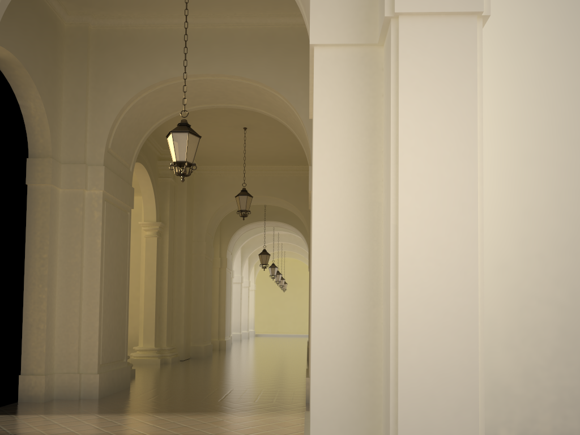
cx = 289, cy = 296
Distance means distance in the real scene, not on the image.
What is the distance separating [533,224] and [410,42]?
262cm

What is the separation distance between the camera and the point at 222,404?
805 centimetres

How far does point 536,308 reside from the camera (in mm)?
5177

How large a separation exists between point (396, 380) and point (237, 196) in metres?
10.7

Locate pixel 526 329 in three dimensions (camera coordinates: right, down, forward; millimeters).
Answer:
(2465, 341, 5170)

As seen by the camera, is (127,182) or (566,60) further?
(127,182)

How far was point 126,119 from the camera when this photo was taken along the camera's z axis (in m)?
8.98

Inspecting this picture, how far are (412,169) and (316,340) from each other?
145 cm

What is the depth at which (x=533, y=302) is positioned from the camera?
518 cm

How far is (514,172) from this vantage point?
17.2ft

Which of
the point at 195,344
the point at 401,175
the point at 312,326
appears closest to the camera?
the point at 401,175

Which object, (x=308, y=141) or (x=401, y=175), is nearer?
(x=401, y=175)

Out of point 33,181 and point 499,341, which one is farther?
point 33,181

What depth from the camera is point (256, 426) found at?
6.40m

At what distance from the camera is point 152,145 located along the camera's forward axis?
1456 centimetres

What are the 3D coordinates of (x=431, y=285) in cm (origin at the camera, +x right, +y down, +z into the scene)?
(98, -8, 344)

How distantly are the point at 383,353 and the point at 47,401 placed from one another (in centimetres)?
649

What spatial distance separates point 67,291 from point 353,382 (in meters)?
6.32

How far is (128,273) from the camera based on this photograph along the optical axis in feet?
32.3

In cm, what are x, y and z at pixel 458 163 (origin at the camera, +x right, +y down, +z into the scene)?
(118, -93, 347)

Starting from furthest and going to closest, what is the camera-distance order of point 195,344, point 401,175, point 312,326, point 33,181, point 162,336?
point 195,344 → point 162,336 → point 33,181 → point 312,326 → point 401,175

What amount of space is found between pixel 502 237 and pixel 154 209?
1171cm

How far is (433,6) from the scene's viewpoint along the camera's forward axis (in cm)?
350
